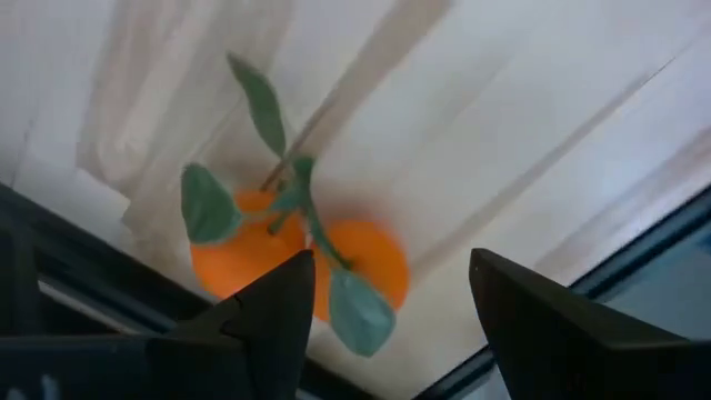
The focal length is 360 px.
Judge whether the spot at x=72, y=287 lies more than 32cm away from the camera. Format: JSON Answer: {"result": false}
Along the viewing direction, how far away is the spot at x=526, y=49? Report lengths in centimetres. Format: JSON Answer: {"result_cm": 13.0}
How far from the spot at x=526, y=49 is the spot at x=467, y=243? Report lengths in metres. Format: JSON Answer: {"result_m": 0.085}
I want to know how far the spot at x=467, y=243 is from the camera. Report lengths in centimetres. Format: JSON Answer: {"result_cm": 16.9}
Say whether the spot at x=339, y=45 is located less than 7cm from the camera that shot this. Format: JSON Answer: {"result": false}
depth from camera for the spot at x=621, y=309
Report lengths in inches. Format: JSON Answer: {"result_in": 7.2}
